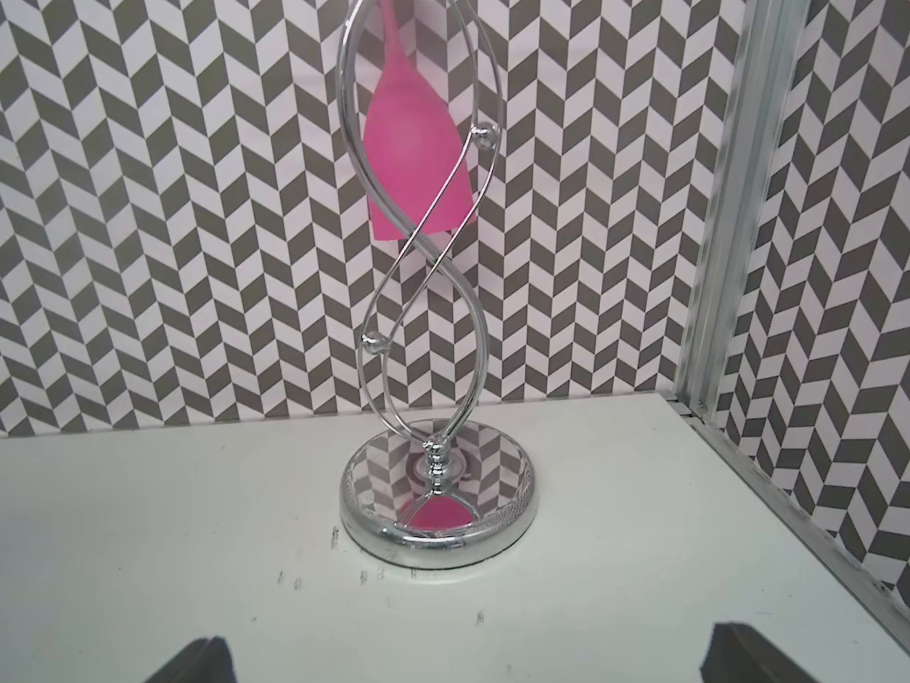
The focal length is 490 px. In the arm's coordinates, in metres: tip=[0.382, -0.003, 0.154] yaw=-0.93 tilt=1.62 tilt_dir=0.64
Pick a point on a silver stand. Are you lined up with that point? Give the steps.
Silver stand: at (438, 503)
Where the gripper would land if it went straight down: below the picture
Offset right in the picture ≈ 0.001 m
Offset up in the picture ≈ 0.204 m
Picture right, in the arm's axes = (cos(yaw), sin(yaw)) = (cos(-0.93), sin(-0.93)) = (0.598, -0.802)
Picture up, in the arm's axes = (-sin(yaw), cos(yaw)) = (0.802, 0.598)
Move = offset right × picture right + offset up × picture up = 0.001 × (0.598, -0.802) + 0.204 × (0.802, 0.598) = (0.164, 0.121) m
New position = tip + move = (0.382, -0.003) + (0.164, 0.121) = (0.546, 0.118) m
Length of the move = √(0.164² + 0.121²) = 0.204 m
Lined up (within 0.02 m)? 0.204 ≥ 0.02, so no
